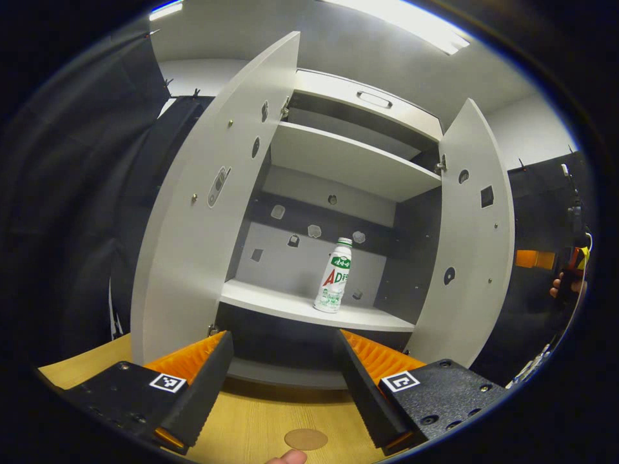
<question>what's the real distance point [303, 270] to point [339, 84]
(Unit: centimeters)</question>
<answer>~65.1cm</answer>
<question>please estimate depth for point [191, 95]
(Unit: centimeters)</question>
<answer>~74.9cm</answer>
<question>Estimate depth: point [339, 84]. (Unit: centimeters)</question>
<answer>~44.4cm</answer>
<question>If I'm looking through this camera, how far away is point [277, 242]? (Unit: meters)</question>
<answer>~0.617m</answer>
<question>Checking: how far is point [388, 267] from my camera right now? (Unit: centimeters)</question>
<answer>~63.7cm</answer>
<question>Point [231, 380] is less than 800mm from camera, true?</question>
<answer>yes</answer>
